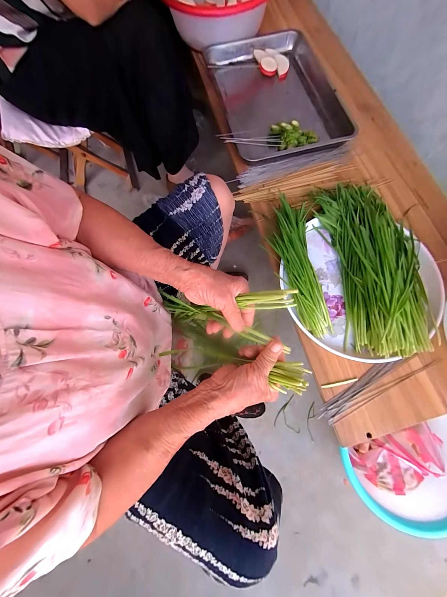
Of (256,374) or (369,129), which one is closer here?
(256,374)

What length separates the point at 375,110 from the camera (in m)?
0.615

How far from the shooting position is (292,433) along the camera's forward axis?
687 millimetres

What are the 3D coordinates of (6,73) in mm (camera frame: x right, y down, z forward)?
(-538, -557, 519)

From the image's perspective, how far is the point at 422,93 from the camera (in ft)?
2.505

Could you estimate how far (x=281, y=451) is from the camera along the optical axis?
67.6 centimetres

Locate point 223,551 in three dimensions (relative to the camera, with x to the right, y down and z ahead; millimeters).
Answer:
(0, 333, 276)

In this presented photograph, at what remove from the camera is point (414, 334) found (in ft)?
1.349

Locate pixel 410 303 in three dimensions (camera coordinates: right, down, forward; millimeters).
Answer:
(381, 10, 427)

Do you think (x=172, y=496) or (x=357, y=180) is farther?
(x=357, y=180)

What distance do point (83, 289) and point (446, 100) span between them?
1238 mm

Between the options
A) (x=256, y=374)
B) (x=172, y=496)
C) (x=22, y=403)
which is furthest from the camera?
(x=172, y=496)

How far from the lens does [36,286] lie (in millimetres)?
188

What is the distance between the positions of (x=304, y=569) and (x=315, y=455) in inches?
11.52

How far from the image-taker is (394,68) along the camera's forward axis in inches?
30.16

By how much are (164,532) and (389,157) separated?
3.081ft

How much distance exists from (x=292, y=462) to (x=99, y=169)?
131.4 cm

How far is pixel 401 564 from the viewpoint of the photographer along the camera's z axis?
1.928 feet

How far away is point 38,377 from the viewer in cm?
18.0

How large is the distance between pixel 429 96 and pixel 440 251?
0.685 m

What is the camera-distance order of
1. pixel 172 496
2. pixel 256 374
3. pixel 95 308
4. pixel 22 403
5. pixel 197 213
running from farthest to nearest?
pixel 197 213 → pixel 172 496 → pixel 256 374 → pixel 95 308 → pixel 22 403

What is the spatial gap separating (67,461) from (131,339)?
13.2 cm
